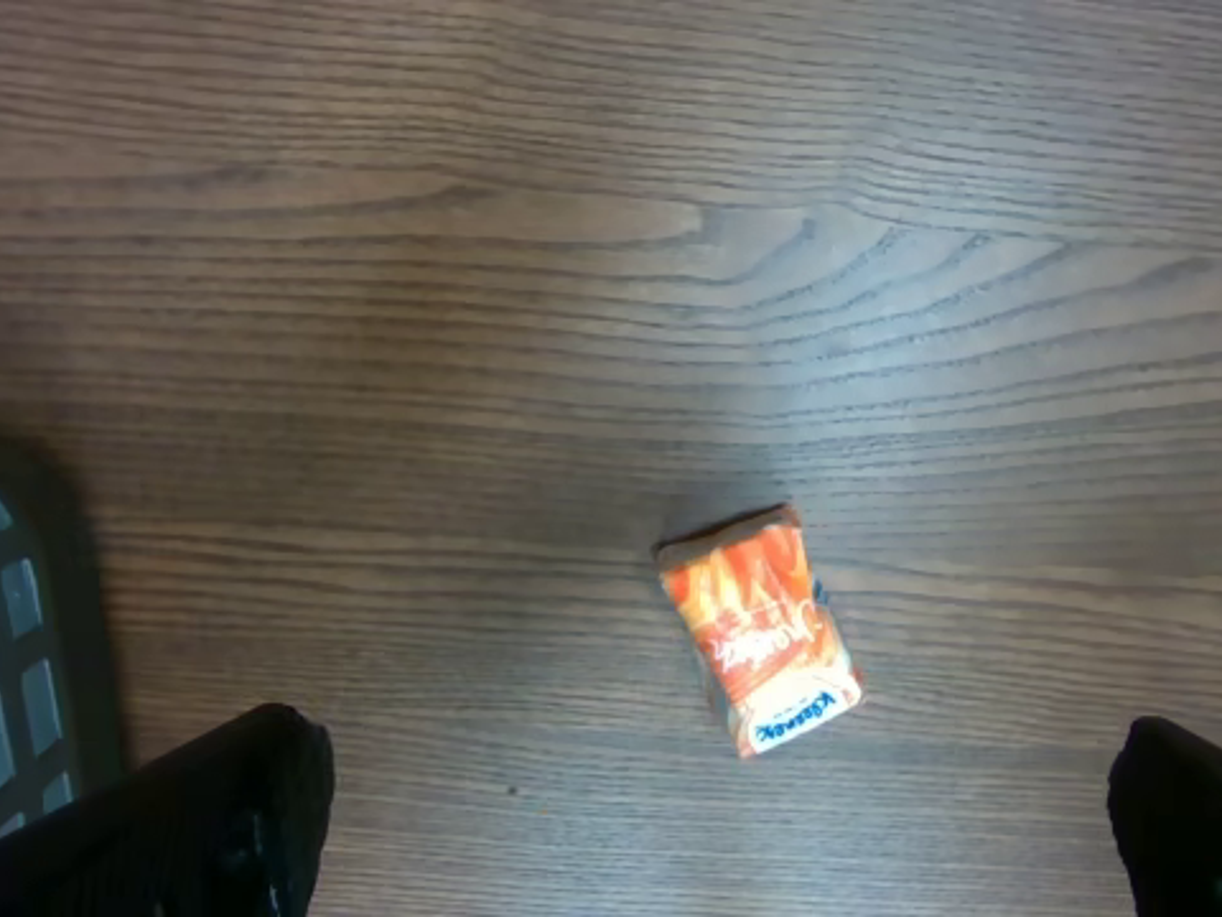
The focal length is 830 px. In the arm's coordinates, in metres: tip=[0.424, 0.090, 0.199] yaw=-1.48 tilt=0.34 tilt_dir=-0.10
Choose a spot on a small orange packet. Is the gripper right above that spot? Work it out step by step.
Small orange packet: pixel (737, 571)
Spot straight below the gripper: (671, 485)
Gap right in the picture ≈ 0.021 m
Gap up in the picture ≈ -0.025 m
Picture right, in the arm's axes = (cos(yaw), sin(yaw)) = (cos(-1.48), sin(-1.48)) = (0.091, -0.996)
Picture up, in the arm's axes = (-sin(yaw), cos(yaw)) = (0.996, 0.091)
Move = gap right × picture right + gap up × picture up = 0.021 × (0.091, -0.996) + (-0.025) × (0.996, 0.091) = (-0.023, -0.023) m
Target = tip + move = (0.424, 0.090) + (-0.023, -0.023) = (0.401, 0.067) m
Length of the move = √((-0.023)² + (-0.023)²) = 0.033 m
Lined up (within 0.02 m)? 0.033 ≥ 0.02, so no
